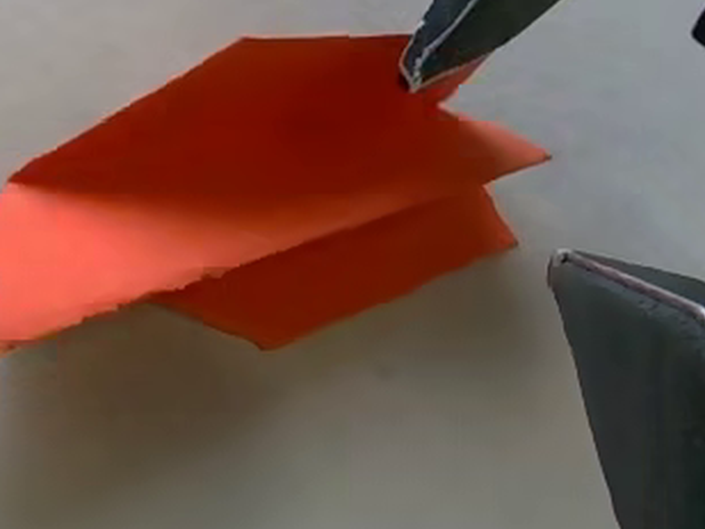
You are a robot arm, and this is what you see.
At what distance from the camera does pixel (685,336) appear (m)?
0.082 m

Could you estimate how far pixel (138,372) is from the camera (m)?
0.160 m

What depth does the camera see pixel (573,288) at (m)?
0.106 m

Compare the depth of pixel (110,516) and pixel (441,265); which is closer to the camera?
pixel (110,516)

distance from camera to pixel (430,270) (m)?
0.199 m

